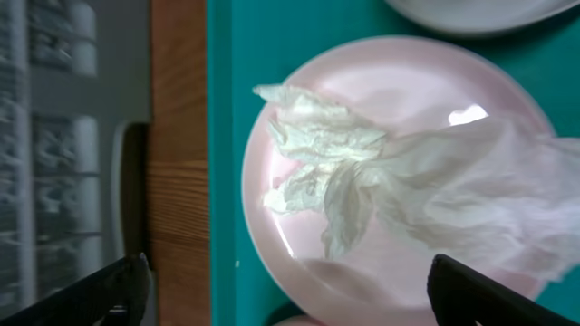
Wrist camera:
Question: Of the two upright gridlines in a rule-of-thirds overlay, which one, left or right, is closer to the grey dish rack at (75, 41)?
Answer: Left

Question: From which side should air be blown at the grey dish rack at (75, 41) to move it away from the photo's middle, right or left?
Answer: Right

